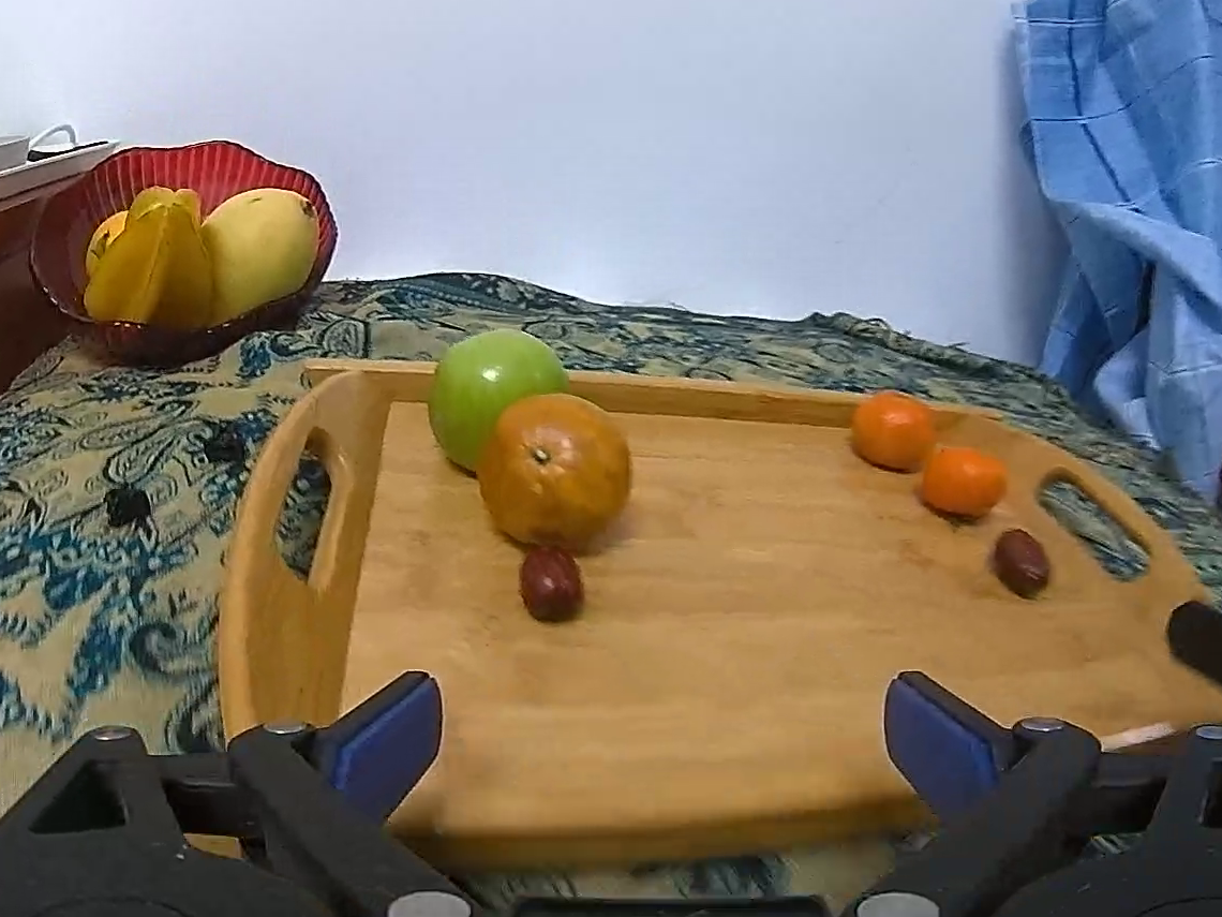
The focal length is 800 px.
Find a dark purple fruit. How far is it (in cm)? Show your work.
Position in the image: (550, 578)
Endpoints: (552, 547), (552, 621)
Span in the image = 621 − 547 = 74 px
True span ≈ 2.4 cm
Depth = focal length × true span ÷ span in the image = 800 × 2.4 ÷ 74 = 25.9 cm
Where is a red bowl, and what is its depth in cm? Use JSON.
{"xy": [217, 166], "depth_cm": 50.9}
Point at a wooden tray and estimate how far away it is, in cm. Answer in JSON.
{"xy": [764, 582], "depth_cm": 29.1}
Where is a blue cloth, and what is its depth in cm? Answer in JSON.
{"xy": [1217, 181], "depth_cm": 60.2}
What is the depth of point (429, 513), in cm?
29.4
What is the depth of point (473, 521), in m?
0.29
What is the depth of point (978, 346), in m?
0.87
